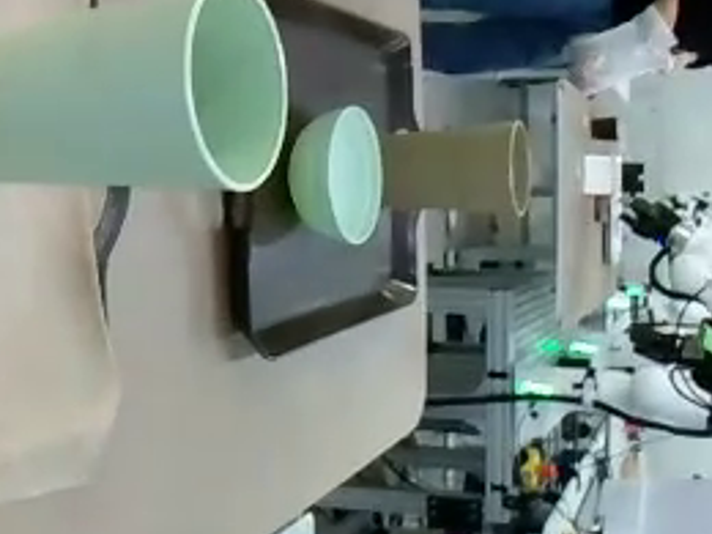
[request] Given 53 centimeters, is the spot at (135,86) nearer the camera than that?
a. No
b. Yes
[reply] b.
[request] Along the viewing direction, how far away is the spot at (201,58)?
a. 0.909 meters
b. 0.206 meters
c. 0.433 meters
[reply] c.
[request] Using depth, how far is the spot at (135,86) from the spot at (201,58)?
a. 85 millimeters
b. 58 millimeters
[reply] b.
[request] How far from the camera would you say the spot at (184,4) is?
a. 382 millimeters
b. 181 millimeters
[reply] a.
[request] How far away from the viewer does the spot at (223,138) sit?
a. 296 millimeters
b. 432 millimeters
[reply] b.
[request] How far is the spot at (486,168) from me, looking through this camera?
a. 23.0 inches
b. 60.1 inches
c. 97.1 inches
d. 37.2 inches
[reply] d.
